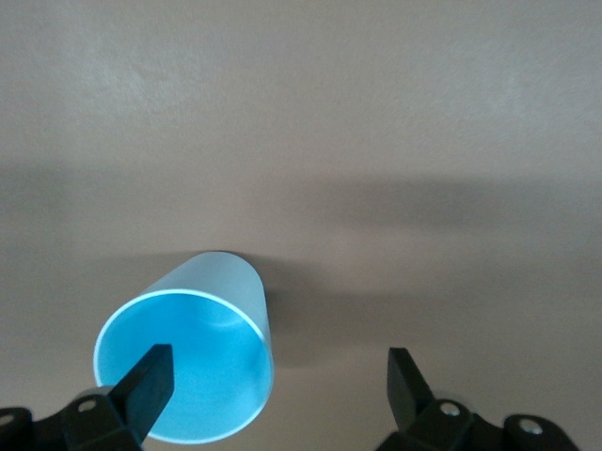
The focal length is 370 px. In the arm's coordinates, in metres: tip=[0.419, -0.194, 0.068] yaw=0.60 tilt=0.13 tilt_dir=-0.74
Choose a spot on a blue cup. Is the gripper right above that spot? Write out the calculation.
Blue cup: at (205, 310)
Where the gripper would land: (284, 299)
Offset right in the image ≈ -0.051 m
Offset up in the image ≈ -0.006 m
Image right, in the arm's axes = (cos(yaw), sin(yaw)) = (cos(0.60), sin(0.60)) = (0.825, 0.565)
Image up, in the arm's axes = (-sin(yaw), cos(yaw)) = (-0.565, 0.825)
Move = offset right × image right + offset up × image up = -0.051 × (0.825, 0.565) + (-0.006) × (-0.565, 0.825) = (-0.039, -0.034) m
Target = tip + move = (0.419, -0.194) + (-0.039, -0.034) = (0.380, -0.228) m
Distance to move = √((-0.039)² + (-0.034)²) = 0.052 m
Lined up (within 0.02 m)? 0.052 ≥ 0.02, so no
